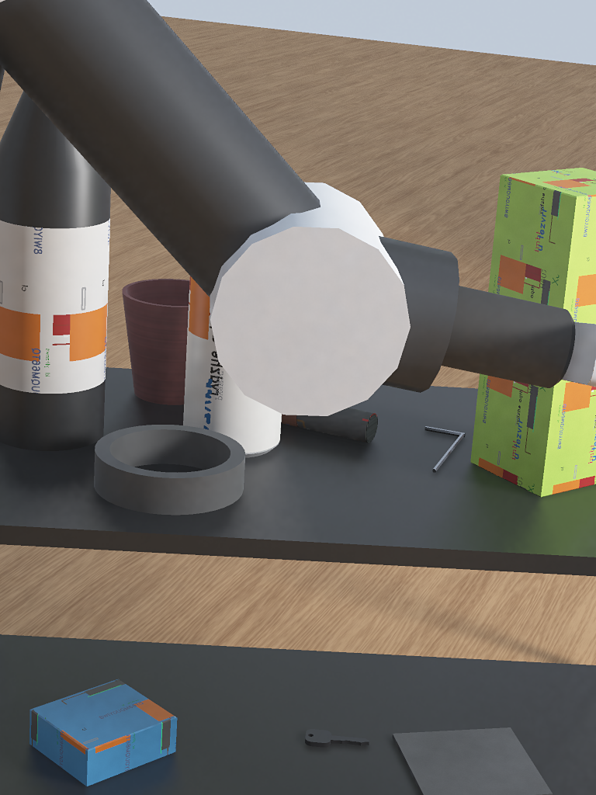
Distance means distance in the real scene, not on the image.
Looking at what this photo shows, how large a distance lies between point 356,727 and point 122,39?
63.6 centimetres

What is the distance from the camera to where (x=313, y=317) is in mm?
816

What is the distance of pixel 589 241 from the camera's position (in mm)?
1054

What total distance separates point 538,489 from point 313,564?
0.496 metres

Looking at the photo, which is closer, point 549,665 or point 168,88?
point 168,88

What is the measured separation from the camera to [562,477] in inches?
43.52

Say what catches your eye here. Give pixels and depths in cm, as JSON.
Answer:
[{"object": "hex key", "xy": [451, 448], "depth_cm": 116.8}]

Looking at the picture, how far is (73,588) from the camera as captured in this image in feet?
4.869

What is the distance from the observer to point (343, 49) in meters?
5.115

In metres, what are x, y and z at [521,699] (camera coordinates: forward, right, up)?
(1.321, 0.173, -0.234)

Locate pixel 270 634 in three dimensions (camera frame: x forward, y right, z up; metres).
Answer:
(1.426, -0.023, -0.198)

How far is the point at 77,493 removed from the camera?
1056 mm

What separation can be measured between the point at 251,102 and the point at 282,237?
10.900ft

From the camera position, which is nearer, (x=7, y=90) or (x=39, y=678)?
(x=39, y=678)

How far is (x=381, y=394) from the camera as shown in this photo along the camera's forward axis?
1277 millimetres

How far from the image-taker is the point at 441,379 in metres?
2.116

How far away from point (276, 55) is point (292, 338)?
417.6 cm

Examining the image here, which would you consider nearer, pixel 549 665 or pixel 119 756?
pixel 119 756
